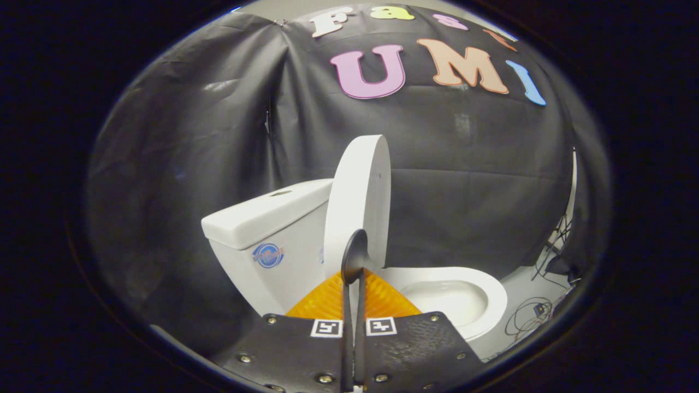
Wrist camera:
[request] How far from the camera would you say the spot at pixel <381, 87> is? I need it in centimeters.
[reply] That's 57.9 cm.
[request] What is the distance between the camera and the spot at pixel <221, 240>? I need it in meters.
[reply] Somewhere near 0.193 m.
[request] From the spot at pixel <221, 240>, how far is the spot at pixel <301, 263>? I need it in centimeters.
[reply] ~15.1 cm
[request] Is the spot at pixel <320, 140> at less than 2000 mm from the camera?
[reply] yes
